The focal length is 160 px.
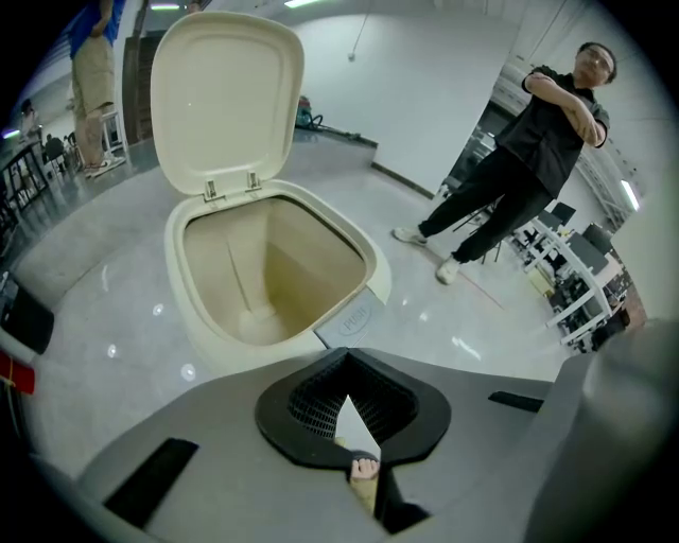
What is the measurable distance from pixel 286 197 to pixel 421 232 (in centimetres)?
88.7

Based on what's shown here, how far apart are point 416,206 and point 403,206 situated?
235 mm

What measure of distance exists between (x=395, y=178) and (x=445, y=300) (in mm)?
1952

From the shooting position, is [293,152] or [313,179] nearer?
[293,152]

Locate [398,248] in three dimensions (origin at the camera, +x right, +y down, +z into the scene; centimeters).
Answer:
(32.0, -13.4, 89.4)

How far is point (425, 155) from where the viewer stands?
164.3cm

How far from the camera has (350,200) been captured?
112.9 cm

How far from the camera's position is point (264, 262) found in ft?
1.160

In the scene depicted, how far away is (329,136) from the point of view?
1.634m

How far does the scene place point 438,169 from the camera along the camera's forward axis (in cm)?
165.8

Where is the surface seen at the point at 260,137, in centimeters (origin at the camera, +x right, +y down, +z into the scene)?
(-11.8, -19.3, 17.4)

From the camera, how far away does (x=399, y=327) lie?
575 millimetres

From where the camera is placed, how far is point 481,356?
567mm

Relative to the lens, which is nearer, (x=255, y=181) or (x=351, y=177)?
(x=255, y=181)

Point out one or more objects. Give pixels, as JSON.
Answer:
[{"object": "bin", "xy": [211, 329]}]

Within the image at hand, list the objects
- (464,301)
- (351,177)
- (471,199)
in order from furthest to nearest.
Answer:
(351,177) > (464,301) > (471,199)

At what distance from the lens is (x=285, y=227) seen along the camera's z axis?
28.9 centimetres

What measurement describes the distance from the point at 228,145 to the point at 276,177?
1.077 meters
